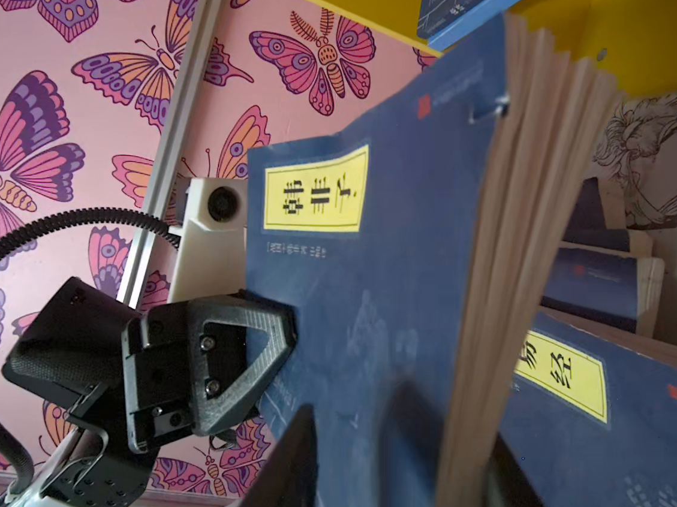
[request] The book located at (666, 444) sits on which side of the fingers, left or right?
[reply] right
[request] gripper pushed 7 cm where it points... still short of the book located at (666, 444)? True or false?
[reply] false
[request] How far is the book located at (666, 444) displaced vertically from the end effector's aim, in the end effector frame? (Unit: cm) Positive means down.
[reply] 8.3
